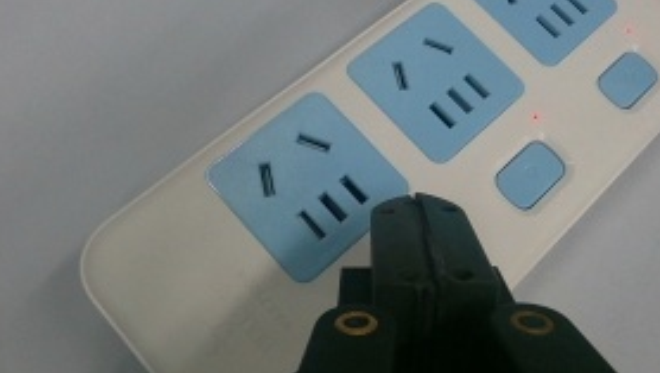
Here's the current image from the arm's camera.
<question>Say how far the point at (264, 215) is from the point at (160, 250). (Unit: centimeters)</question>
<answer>2.3 cm or so.</answer>
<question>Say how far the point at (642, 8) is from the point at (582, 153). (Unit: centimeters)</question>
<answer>5.2 cm or so.</answer>
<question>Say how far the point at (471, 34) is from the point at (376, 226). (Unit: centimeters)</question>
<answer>6.8 cm or so.</answer>
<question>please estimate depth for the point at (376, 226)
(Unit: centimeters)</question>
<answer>9.3 cm or so.</answer>
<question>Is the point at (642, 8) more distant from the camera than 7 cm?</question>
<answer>Yes.</answer>
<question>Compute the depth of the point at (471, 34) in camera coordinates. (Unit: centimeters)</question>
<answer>Depth: 13.3 cm.</answer>
